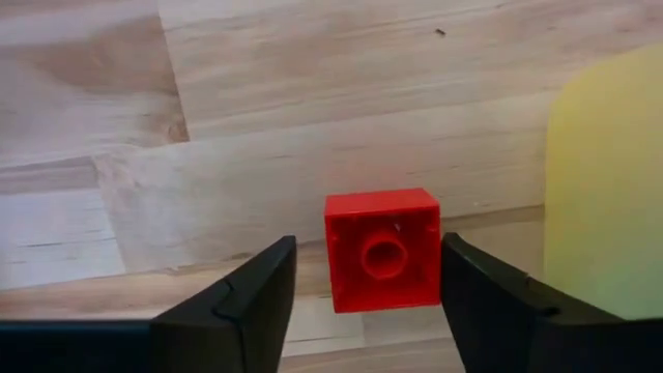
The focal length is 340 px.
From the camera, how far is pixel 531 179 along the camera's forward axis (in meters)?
0.112

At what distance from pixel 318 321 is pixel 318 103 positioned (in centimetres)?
8.0

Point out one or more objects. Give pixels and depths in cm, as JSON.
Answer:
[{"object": "small red block", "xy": [381, 249], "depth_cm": 10.3}]

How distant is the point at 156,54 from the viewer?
0.335 feet

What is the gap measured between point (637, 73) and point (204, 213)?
146 mm

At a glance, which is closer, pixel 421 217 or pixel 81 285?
pixel 421 217

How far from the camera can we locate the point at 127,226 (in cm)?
11.7

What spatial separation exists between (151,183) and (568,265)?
0.149 metres

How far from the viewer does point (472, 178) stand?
0.112 metres

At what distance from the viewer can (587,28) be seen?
0.100 metres

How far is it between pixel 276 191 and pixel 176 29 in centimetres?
5.8

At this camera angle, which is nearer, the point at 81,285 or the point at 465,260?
the point at 465,260

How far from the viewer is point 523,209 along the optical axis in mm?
115

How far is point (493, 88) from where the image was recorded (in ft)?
0.342

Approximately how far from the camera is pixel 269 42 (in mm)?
101

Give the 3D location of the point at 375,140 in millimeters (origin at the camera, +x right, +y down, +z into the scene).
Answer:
(13, -16, 109)

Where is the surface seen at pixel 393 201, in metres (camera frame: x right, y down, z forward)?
(0.018, 0.004, 0.102)

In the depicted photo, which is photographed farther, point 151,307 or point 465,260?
point 151,307
